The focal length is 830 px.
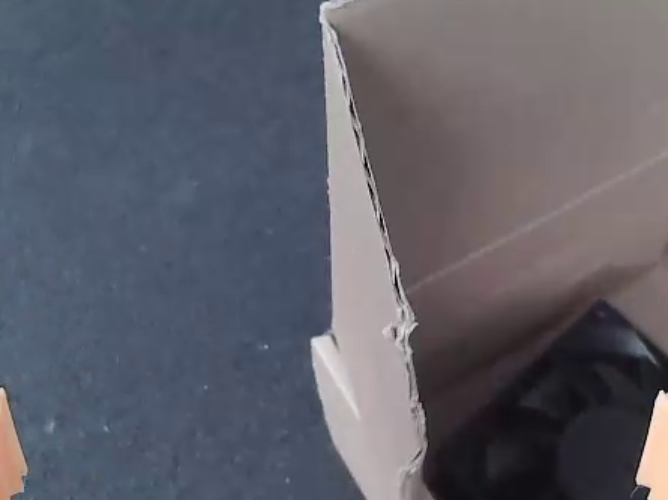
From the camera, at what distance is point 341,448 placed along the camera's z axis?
303 millimetres

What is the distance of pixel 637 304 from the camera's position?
340 mm

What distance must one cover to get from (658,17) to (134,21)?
0.273m

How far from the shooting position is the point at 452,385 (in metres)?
0.324

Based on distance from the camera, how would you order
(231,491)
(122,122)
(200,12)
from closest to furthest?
(231,491)
(122,122)
(200,12)

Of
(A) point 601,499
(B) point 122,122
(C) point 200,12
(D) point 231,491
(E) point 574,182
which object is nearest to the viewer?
(E) point 574,182

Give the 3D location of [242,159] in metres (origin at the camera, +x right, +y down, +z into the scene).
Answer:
(-0.041, -0.040, 0.366)

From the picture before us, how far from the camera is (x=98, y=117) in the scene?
14.75 inches

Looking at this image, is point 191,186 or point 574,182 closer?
point 574,182

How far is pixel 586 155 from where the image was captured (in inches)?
9.92

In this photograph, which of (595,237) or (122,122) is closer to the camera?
(595,237)

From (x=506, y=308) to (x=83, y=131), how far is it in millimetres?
210

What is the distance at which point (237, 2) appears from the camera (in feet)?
1.334

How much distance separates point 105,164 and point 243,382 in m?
0.121

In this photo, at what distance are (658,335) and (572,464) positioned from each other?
81mm

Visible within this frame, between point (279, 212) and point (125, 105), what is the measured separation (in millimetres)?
95

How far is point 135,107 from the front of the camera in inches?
14.86

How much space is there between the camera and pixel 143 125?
37.3 cm

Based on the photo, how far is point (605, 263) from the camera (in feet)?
1.042

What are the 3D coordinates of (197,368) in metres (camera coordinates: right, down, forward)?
(-0.054, 0.047, 0.324)

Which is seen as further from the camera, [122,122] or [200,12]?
[200,12]

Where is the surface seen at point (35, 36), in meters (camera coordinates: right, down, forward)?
(-0.157, -0.113, 0.397)

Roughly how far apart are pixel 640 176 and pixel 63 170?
0.815 feet
